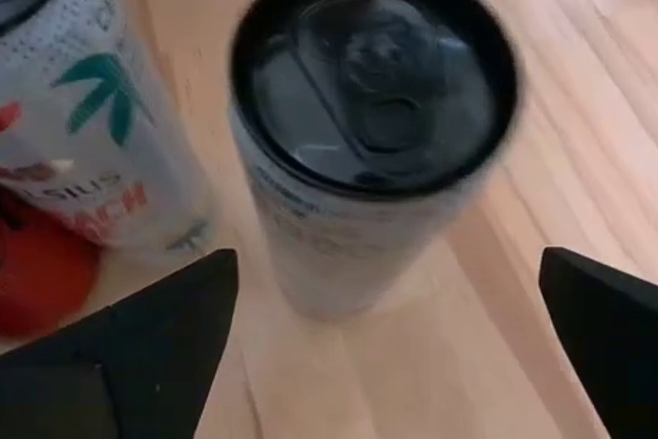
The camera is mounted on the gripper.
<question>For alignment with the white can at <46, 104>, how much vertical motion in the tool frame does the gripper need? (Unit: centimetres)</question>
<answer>3.7 up</answer>
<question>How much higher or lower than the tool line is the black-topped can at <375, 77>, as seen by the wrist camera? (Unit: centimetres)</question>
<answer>4.4 up</answer>
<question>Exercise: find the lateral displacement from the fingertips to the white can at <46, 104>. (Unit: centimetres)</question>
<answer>7.7 left</answer>
